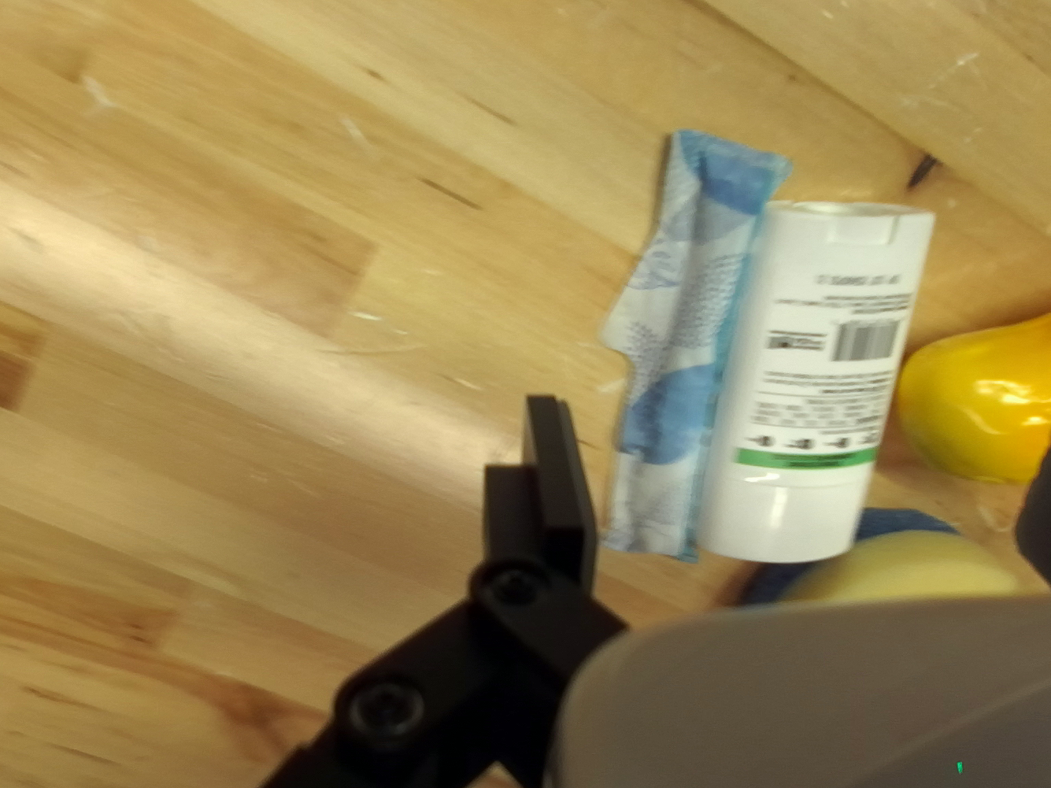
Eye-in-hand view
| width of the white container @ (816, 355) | 5.2 centimeters |
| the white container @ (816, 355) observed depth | 25.2 centimeters |
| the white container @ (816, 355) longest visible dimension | 11.5 centimeters |
